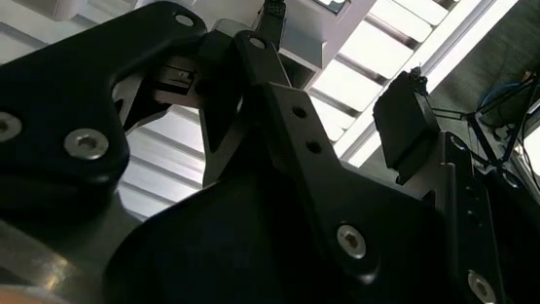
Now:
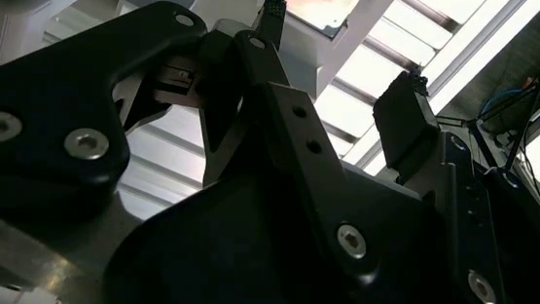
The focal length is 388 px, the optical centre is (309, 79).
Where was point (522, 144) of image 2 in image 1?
[521, 137]
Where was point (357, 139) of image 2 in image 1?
[359, 114]
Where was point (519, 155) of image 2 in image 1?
[517, 148]
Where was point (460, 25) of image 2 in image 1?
[455, 3]
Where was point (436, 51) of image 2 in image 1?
[433, 27]
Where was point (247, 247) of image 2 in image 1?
on the gripper
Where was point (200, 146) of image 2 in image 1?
hidden
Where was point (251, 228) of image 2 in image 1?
on the gripper
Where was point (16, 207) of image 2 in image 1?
on the gripper
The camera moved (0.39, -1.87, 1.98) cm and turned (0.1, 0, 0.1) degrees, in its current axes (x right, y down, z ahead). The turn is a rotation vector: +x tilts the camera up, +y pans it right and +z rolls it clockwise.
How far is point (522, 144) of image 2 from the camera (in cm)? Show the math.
Same point in image 1: (521, 137)
Lens distortion: small
Without the rotation = (521, 137) rotated by (-0.1, 0, -0.1) degrees = (521, 137)
Parallax in y = 137 − 144 = -7 px, too small to triangulate
Depth ≈ 124.3 cm
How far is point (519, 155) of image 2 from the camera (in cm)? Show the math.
Same point in image 1: (517, 148)
Lens distortion: small
Without the rotation = (517, 148) rotated by (-0.1, 0, -0.1) degrees = (517, 148)
Parallax in y = 148 − 155 = -7 px, too small to triangulate
Depth ≈ 123.2 cm
